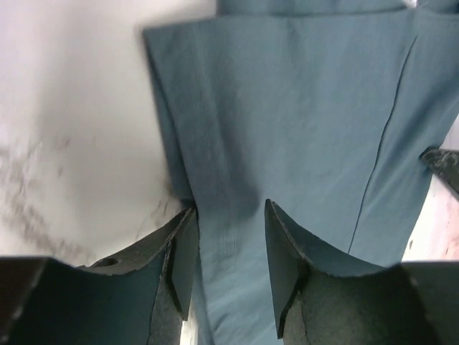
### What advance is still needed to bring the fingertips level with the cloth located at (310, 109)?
about 58mm

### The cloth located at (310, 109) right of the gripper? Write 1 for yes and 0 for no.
1

